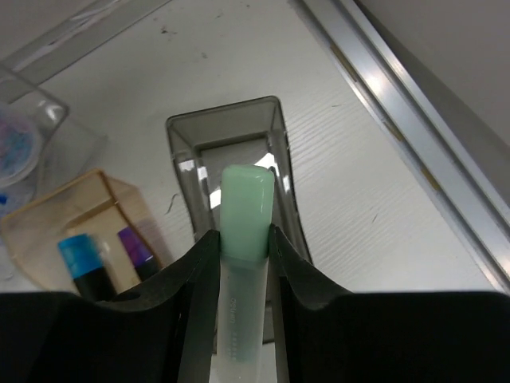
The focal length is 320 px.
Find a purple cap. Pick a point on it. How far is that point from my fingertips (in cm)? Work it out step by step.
Where the fingertips would meet: pixel (245, 234), depth ≈ 14.9 cm
Purple cap: pixel (139, 253), depth ≈ 25.0 cm
Ahead = object depth - fingertip depth = 25.0 - 14.9 = 10.1 cm
Right of the fingertips ≈ -8.8 cm
Down from the fingertips ≈ 2.8 cm
Distance = √(ahead² + right² + down²) = √(10.1² + (-8.8)² + 2.8²) = 13.7 cm
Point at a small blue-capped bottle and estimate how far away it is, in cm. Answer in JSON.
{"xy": [78, 250], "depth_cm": 24.8}
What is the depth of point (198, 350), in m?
0.086
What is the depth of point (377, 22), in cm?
31.0
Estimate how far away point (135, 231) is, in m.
0.220
